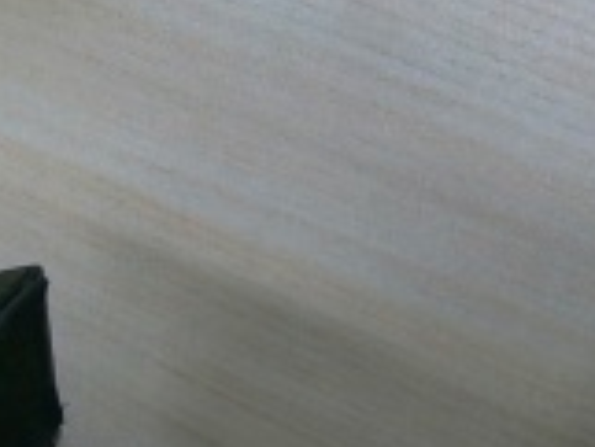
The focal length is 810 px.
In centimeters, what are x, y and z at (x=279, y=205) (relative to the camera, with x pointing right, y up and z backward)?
(-0.3, 0.3, -11.8)

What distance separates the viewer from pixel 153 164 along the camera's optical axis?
121mm

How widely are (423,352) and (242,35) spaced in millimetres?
54

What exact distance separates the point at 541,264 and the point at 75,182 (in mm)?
70

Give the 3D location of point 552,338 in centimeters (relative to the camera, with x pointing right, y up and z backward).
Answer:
(3.6, -1.6, -11.2)

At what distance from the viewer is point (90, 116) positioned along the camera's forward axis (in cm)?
12.3

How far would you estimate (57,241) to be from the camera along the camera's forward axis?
4.79 inches

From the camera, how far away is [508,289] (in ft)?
0.37

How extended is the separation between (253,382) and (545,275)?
4.5cm

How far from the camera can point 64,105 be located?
0.12 m

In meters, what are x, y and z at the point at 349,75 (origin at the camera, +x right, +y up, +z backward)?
(0.008, 0.022, -0.120)

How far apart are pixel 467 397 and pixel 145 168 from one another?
0.189 feet

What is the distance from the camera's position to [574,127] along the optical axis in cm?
11.5

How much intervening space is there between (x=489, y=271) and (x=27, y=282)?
6.2 centimetres

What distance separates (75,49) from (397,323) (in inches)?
2.51

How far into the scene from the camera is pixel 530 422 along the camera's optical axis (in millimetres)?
111

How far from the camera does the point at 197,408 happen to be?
116 millimetres

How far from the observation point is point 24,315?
0.286 feet
